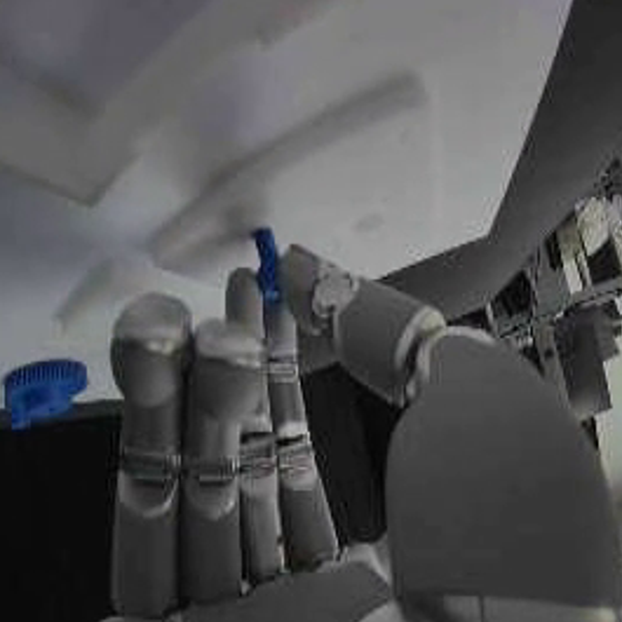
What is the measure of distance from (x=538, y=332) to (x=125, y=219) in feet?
4.26

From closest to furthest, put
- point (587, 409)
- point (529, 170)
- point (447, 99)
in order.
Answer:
1. point (447, 99)
2. point (529, 170)
3. point (587, 409)

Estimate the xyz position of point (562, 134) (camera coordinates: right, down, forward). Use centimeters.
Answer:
(12.4, -7.9, 12.4)

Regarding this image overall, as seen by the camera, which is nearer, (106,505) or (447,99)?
(447,99)

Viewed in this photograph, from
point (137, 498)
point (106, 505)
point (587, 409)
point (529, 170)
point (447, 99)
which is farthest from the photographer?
point (587, 409)

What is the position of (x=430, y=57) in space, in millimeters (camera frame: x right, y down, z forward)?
(32, -60, 79)

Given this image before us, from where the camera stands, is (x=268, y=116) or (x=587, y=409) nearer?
(x=268, y=116)

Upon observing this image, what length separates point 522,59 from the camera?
0.261ft

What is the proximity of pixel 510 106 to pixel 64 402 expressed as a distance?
0.29 metres

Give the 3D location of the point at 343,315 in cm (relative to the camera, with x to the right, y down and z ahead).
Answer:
(0.9, 0.1, 8.9)

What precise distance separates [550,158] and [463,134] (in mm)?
82

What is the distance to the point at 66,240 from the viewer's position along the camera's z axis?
0.10 m

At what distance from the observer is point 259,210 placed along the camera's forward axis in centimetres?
11.7

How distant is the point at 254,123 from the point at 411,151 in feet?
0.19

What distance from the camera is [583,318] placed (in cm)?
104.7

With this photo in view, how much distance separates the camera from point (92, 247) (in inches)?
4.11

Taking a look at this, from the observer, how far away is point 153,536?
0.224 ft

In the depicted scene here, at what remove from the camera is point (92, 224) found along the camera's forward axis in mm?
95

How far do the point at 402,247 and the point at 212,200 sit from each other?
0.13 meters

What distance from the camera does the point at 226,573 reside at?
7.5 cm

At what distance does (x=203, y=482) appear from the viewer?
0.08 meters

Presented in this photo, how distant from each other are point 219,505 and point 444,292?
36.2 centimetres

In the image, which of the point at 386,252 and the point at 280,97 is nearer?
the point at 280,97
